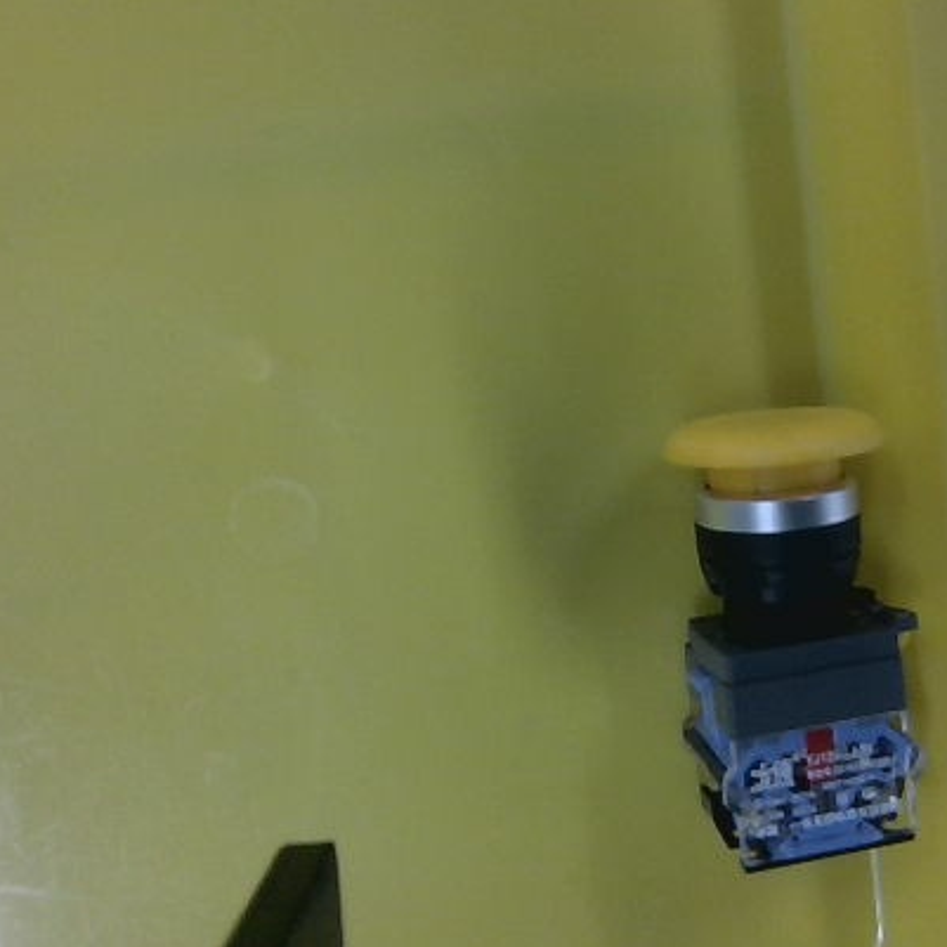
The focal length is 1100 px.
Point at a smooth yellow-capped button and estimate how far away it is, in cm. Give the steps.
Position in the image: (782, 452)
Edge pixels: (670, 462), (879, 443)
Span in the image = sqrt((879 - 670)^2 + (462 - 443)^2) = 210 px
True span ≈ 3.6 cm
Distance = focal length * true span / span in the image = 1100 * 3.6 / 210 = 18.9 cm
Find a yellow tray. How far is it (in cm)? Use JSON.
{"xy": [294, 253], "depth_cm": 19.8}
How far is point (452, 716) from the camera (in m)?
0.208
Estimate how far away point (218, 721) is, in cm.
20.2
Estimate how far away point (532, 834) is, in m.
0.212
